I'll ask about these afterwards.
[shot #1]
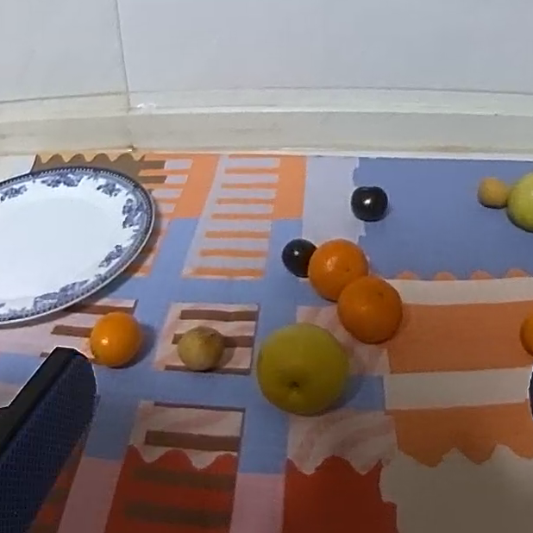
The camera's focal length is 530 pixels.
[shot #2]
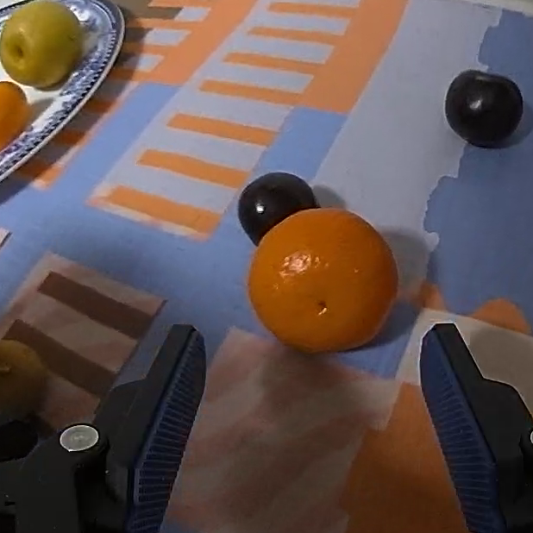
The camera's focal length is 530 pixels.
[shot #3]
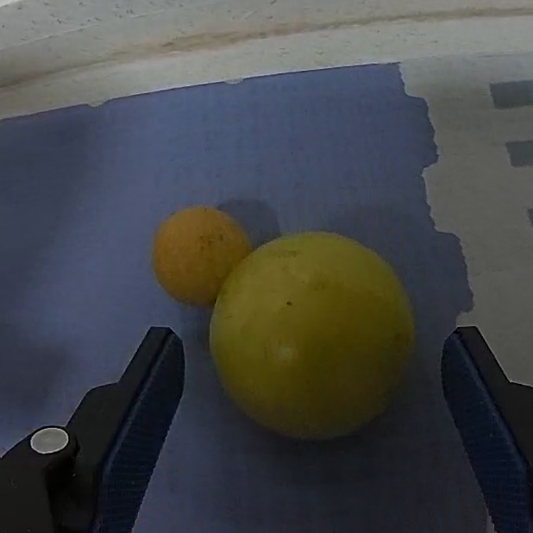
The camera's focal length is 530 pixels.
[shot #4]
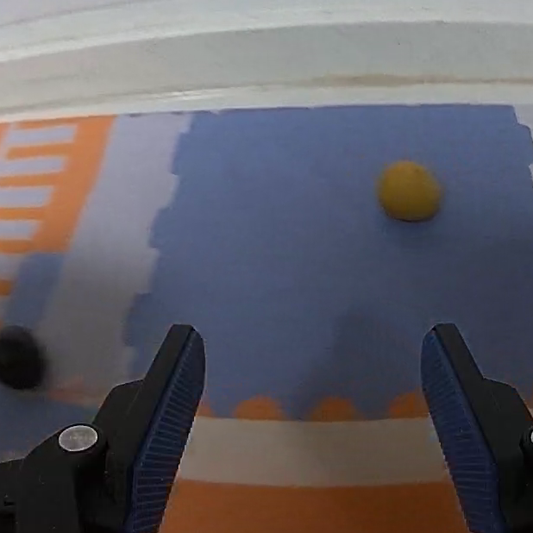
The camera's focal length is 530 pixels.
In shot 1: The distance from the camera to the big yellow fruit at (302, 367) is 0.261 m.
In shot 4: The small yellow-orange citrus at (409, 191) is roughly 0.030 m across.
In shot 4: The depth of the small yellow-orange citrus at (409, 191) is 0.234 m.
